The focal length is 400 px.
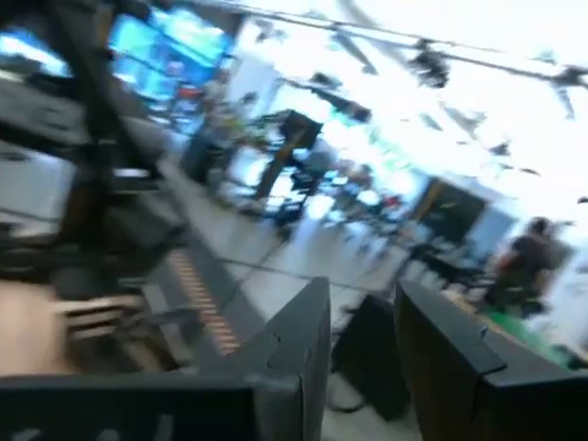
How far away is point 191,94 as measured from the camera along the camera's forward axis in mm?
5206

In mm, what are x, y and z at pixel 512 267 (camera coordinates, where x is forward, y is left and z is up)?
(3239, -1865, -402)

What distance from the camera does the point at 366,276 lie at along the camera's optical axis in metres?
4.81

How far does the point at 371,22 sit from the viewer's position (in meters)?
3.73

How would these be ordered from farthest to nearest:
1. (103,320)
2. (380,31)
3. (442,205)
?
(380,31) → (442,205) → (103,320)

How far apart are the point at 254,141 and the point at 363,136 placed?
1354 mm

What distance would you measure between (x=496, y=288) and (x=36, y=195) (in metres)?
3.40

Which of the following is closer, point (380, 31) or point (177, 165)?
point (380, 31)

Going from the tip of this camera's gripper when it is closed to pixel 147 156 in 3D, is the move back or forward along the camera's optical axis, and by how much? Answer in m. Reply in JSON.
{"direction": "forward", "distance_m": 0.334}

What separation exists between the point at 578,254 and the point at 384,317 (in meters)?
2.15

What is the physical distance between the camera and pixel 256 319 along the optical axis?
108.95 inches

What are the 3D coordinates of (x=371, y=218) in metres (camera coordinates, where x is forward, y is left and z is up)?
(4.816, -0.956, 0.022)

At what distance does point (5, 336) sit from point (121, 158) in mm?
317

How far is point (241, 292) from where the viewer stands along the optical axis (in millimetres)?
3026

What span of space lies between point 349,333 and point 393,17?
286.8cm

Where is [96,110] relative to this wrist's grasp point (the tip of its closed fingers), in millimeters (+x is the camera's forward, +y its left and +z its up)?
(318, 221, 131)

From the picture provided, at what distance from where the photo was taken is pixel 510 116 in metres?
4.08

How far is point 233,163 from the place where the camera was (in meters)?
5.14

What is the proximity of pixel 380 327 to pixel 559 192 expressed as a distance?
259.2cm

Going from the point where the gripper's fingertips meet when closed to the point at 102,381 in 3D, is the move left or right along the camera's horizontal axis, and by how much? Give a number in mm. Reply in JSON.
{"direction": "left", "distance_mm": 37}

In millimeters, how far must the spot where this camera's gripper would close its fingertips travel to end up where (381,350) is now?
2533

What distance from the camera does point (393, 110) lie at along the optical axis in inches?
183.59

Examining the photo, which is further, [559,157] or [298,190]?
[298,190]

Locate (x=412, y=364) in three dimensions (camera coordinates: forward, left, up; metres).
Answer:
(0.087, -0.027, -0.032)

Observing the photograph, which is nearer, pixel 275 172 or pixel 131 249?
pixel 131 249

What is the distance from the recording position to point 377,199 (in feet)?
15.66

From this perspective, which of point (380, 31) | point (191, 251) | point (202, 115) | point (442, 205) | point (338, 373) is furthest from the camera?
point (202, 115)
